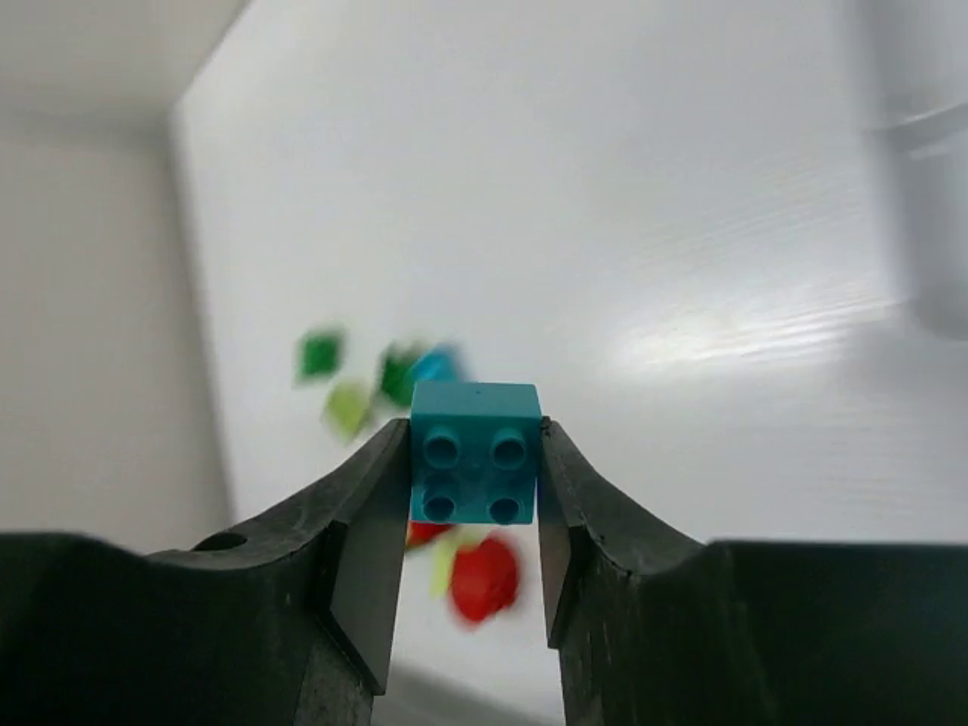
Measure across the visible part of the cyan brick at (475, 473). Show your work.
Physical span ≈ 3.4 cm
Edge pixels: (474, 522), (477, 383)
Apparent span = √((477 − 474)² + (522 − 383)²) = 139 px
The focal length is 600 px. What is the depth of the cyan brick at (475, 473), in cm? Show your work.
Depth = focal length × physical span / apparent span = 600 × 3.4 / 139 = 14.7 cm
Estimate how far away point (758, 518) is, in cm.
29.9
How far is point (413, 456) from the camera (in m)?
0.14
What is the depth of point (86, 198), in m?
0.79
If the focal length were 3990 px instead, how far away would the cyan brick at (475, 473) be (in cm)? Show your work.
Depth = focal length × physical span / apparent span = 3990 × 3.4 / 139 = 97.6 cm
